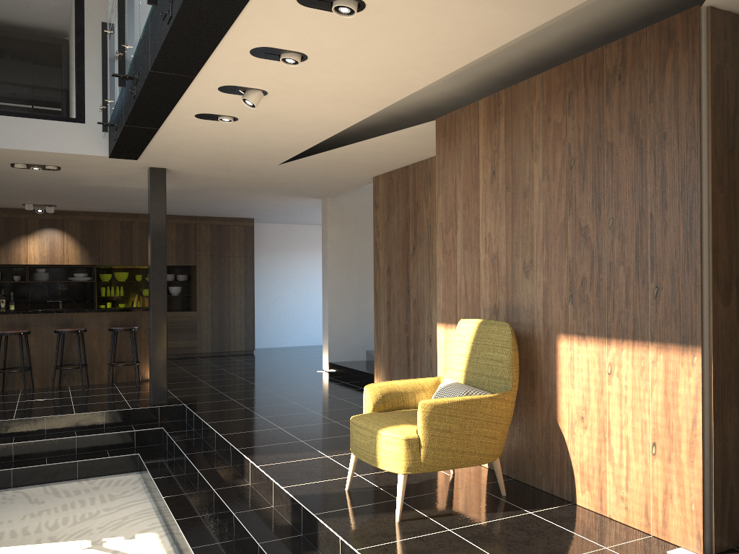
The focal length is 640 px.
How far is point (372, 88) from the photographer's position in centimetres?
441

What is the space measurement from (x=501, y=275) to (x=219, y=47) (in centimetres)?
235

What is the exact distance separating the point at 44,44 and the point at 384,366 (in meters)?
25.4

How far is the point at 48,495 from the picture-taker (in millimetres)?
5802

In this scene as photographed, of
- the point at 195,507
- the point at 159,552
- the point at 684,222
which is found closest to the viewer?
the point at 684,222

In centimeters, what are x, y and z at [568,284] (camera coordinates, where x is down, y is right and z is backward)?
(-1, 122, -392)

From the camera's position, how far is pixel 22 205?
10.5m

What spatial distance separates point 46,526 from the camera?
503cm

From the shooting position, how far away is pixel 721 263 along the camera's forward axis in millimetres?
3166

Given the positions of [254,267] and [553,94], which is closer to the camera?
[553,94]

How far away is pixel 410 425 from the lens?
3778 millimetres

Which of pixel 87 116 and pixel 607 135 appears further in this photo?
pixel 87 116

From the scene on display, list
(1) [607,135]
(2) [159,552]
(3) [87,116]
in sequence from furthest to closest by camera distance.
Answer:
(3) [87,116]
(2) [159,552]
(1) [607,135]

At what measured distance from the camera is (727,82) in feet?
10.5

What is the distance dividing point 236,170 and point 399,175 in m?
1.91

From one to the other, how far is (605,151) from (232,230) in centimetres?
983

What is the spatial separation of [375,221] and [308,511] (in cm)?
471

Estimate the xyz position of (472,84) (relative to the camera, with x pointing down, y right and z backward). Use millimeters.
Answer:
(-1686, 862, -5364)

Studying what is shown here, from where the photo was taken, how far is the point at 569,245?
12.8ft

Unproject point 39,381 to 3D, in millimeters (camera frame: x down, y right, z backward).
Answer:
(1280, -4392, -8513)

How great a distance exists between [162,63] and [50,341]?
19.6ft

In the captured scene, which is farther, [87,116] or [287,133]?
[87,116]

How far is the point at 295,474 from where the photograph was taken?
453cm
